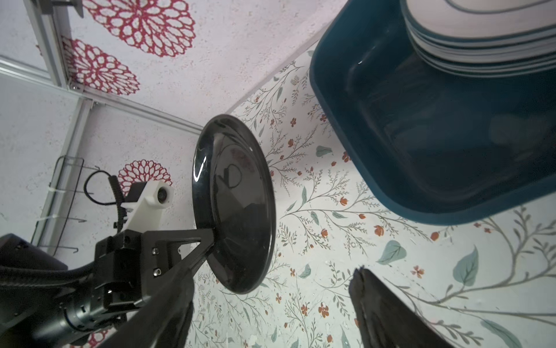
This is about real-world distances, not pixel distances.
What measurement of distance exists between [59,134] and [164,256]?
65.0cm

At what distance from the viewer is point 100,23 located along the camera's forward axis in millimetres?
413

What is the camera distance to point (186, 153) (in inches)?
31.68

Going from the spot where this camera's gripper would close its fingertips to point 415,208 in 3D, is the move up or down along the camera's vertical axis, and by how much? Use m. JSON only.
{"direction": "up", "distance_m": 0.021}

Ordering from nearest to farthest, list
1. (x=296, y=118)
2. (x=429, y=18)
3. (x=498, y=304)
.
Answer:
1. (x=498, y=304)
2. (x=429, y=18)
3. (x=296, y=118)

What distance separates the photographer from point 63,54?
1.564 ft

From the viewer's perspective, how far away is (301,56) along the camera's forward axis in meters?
0.40

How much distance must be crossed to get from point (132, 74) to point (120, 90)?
10.7cm

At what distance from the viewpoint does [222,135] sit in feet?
0.65

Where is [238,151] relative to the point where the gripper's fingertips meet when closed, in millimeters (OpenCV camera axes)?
(-35, -67, 95)

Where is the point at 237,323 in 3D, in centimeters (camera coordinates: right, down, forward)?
(-8.1, 30.2, 40.5)

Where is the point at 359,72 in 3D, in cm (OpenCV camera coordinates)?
(12.0, -13.0, 27.8)

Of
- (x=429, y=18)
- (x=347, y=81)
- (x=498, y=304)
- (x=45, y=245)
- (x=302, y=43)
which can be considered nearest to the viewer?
(x=498, y=304)

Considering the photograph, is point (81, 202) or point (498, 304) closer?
point (498, 304)

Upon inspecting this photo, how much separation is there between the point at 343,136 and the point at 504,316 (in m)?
0.18

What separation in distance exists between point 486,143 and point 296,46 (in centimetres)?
38.7

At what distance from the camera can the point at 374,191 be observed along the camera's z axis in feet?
0.56

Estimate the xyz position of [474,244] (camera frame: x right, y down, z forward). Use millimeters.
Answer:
(174, 62, 170)

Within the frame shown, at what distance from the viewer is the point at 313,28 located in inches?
15.83

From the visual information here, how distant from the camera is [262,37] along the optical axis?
432mm

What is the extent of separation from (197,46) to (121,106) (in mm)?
400

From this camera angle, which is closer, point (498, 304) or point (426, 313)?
point (498, 304)

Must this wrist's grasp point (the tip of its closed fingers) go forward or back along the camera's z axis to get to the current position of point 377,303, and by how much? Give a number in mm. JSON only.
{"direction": "back", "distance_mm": 20}

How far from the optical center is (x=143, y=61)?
507mm

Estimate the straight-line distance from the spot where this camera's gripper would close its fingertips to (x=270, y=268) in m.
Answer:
0.29

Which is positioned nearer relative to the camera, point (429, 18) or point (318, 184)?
point (429, 18)

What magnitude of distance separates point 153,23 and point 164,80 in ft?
0.59
